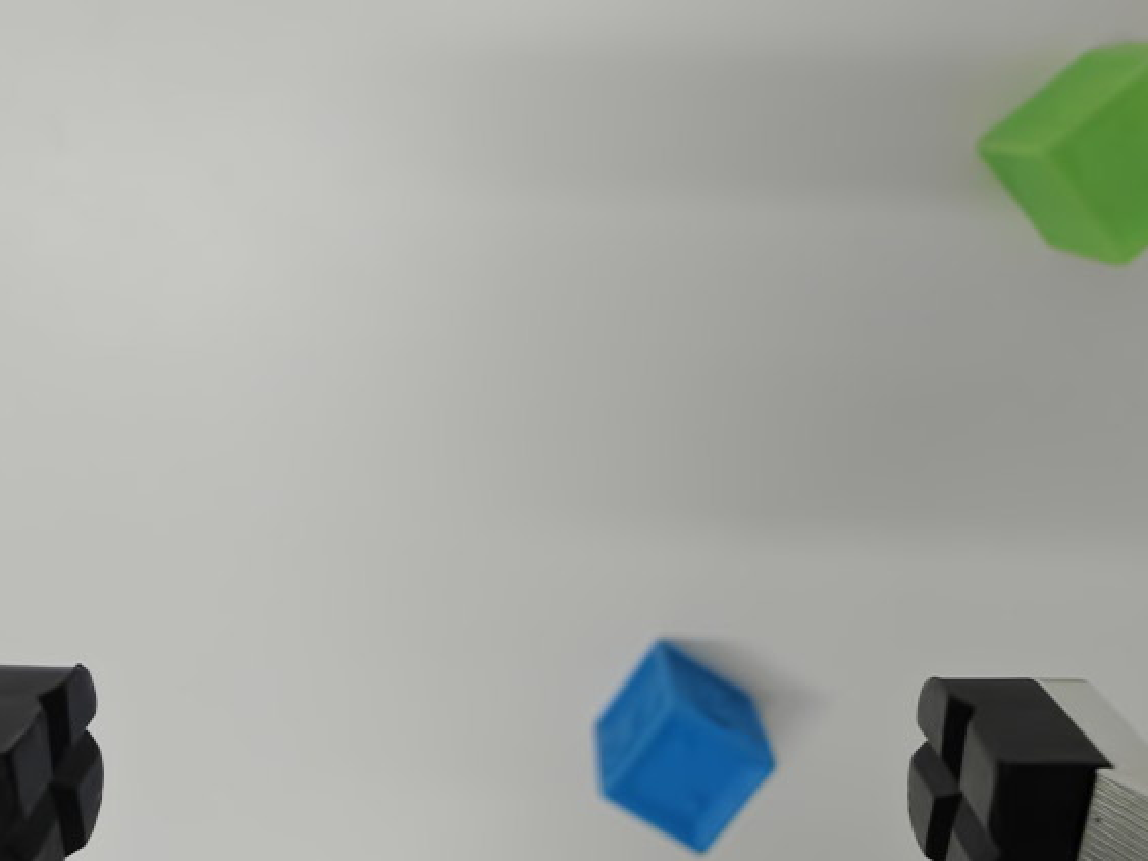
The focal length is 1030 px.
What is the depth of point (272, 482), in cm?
45.1
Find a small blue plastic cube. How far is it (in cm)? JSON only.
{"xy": [684, 745], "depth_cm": 43.1}
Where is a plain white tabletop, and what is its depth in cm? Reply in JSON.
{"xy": [370, 343], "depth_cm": 43.3}
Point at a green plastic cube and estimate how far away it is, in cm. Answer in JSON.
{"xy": [1085, 152], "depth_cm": 35.9}
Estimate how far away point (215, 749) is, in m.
0.488
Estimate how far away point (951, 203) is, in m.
0.415
